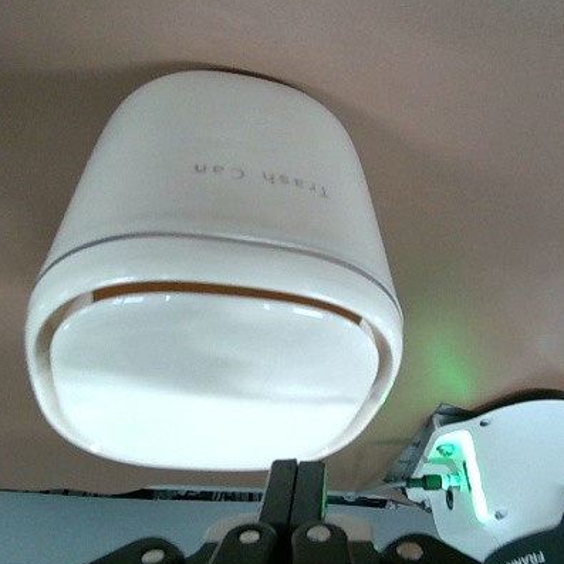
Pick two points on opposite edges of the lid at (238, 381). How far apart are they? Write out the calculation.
Physical size: about 10.7 cm
Edges: (51, 373), (370, 388)
Size in the image = sqrt((370 - 51)^2 + (388 - 373)^2) = 319 px
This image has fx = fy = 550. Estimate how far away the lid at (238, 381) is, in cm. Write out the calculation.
Depth = focal length * physical size / size in the image = 550 * 10.7 / 319 = 18.4 cm
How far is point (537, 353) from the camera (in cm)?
43.7
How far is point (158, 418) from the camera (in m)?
0.20
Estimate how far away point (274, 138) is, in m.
0.21
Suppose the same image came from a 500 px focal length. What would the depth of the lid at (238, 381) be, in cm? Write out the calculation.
Depth = focal length * physical size / size in the image = 500 * 10.7 / 319 = 16.8 cm
